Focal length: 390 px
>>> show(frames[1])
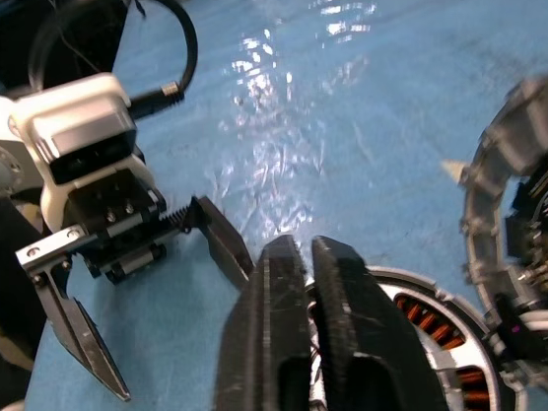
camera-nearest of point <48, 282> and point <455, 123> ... point <48, 282>
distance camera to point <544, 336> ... 112 millimetres
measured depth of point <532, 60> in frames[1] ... 296 millimetres
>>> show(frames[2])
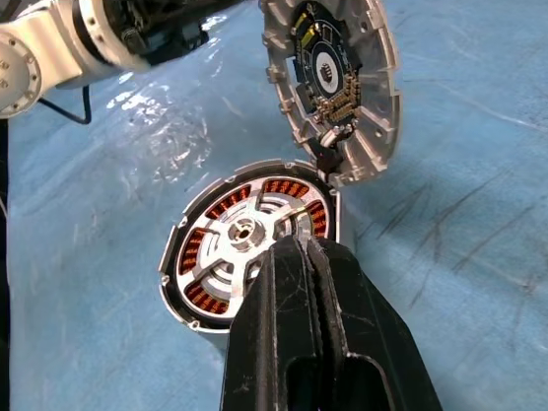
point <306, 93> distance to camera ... 173 millimetres
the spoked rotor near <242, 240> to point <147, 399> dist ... 93 millimetres
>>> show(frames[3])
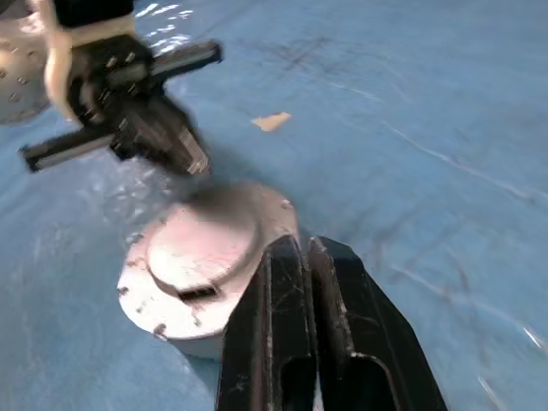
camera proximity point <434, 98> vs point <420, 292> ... point <420, 292>
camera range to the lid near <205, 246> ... 176 millimetres
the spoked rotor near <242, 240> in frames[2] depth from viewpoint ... 171 millimetres
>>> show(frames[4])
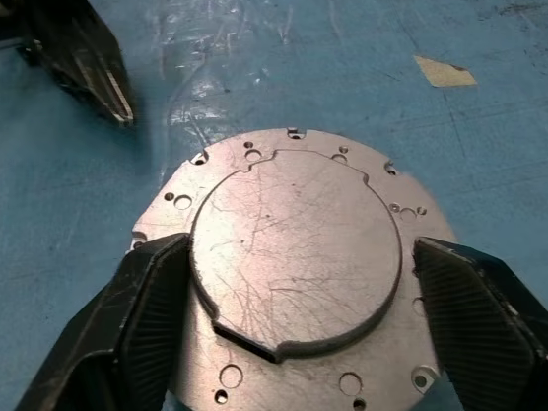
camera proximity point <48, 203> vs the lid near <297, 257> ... the lid near <297, 257>
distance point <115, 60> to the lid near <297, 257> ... 129 millimetres
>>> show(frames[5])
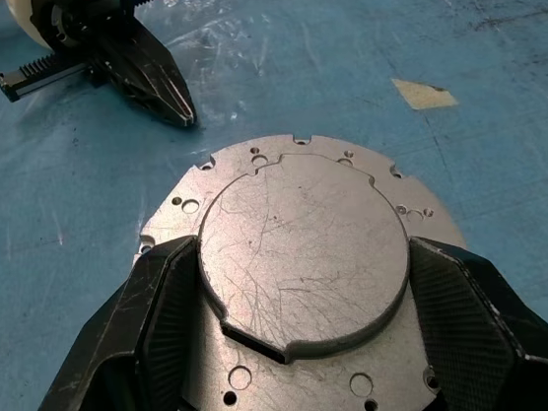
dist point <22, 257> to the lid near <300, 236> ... 128 millimetres
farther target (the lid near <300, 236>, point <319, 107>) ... point <319, 107>
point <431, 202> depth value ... 112 millimetres
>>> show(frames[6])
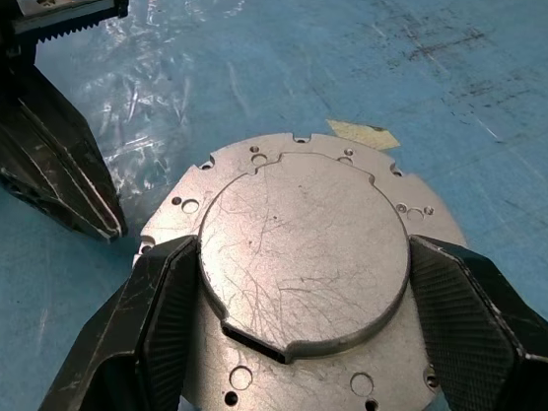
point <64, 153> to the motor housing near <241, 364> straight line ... 83 millimetres
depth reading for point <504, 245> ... 152 millimetres
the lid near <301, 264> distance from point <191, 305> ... 28 millimetres
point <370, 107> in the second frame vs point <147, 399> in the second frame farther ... point <147, 399> in the second frame
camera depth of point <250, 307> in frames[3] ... 72 millimetres
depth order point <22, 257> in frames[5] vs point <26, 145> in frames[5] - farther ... point <26, 145> in frames[5]
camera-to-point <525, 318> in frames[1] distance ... 116 millimetres
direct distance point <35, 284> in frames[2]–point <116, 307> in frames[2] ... 107 millimetres
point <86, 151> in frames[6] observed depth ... 120 millimetres
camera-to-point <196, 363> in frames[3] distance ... 197 millimetres
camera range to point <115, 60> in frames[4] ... 167 millimetres
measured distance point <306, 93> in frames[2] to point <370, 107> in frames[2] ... 45 millimetres
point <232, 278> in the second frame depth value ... 167 millimetres
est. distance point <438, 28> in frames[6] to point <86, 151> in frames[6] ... 225 millimetres
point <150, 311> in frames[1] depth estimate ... 219 millimetres
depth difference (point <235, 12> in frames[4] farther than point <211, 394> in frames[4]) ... 165 millimetres
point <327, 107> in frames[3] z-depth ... 307 millimetres
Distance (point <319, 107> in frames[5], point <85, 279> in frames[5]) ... 137 millimetres
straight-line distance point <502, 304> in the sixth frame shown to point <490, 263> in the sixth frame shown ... 13 millimetres
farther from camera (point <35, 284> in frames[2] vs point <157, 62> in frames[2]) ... point <35, 284> in frames[2]
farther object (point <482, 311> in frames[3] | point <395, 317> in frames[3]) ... point <482, 311> in frames[3]
